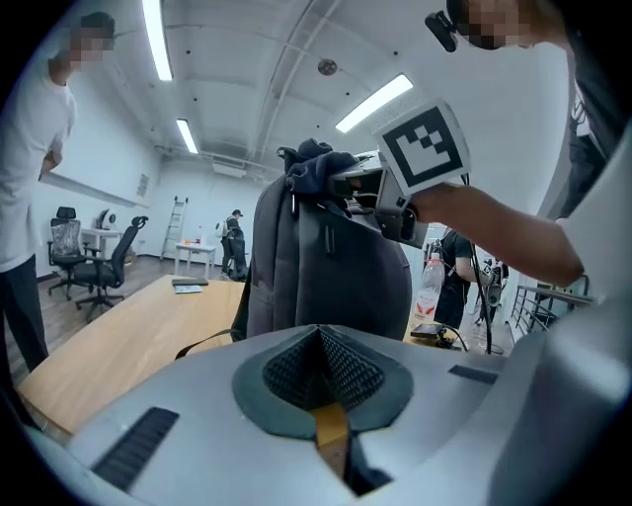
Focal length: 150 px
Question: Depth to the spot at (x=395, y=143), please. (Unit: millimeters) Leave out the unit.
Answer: 100

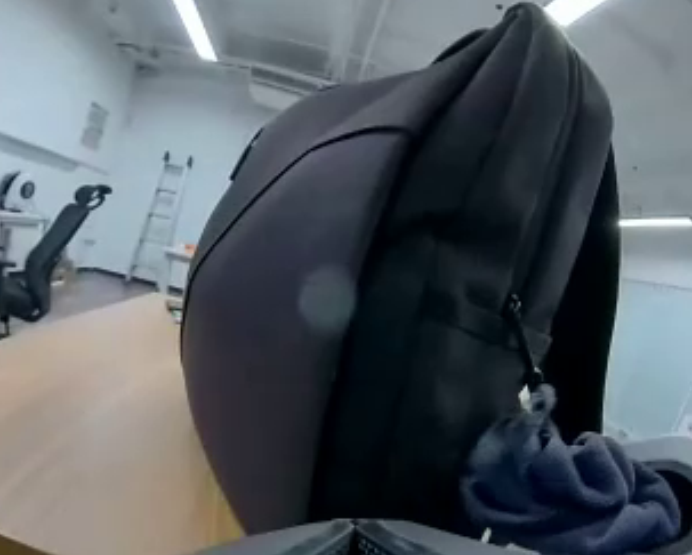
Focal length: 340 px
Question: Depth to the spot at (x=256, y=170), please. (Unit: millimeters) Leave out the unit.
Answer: 230

